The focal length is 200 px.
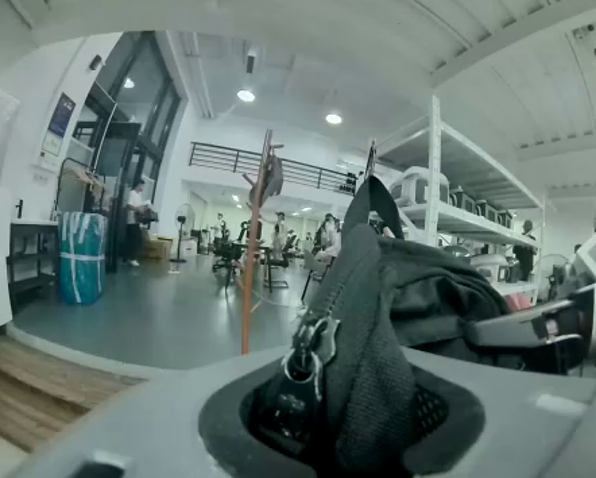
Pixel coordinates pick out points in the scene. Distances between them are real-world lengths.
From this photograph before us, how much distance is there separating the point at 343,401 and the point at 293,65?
5978 mm

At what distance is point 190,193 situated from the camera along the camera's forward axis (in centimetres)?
654.6

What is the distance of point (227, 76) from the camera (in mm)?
4669

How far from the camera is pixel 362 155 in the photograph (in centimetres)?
715.4

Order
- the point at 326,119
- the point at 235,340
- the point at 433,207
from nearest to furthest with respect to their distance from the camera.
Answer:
1. the point at 433,207
2. the point at 235,340
3. the point at 326,119

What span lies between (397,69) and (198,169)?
629.2 centimetres

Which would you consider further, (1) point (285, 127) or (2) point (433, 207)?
(1) point (285, 127)

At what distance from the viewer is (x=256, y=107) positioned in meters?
5.951

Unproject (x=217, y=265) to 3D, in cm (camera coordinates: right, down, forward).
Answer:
(-175.3, 56.0, 439.5)

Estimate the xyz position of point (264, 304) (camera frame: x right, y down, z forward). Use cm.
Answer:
(-45.4, 86.3, 266.1)

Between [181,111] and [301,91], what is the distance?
134.44 inches

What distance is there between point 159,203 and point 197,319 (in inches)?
172.15

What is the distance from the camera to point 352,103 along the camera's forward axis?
5.210m

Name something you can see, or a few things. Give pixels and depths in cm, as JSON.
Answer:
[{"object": "coat rack", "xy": [252, 247], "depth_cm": 95.3}]

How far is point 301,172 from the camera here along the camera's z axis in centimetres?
677.2

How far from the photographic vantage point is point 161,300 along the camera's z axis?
7.572ft

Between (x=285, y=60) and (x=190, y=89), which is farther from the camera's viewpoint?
(x=190, y=89)

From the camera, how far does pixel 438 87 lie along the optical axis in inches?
52.57
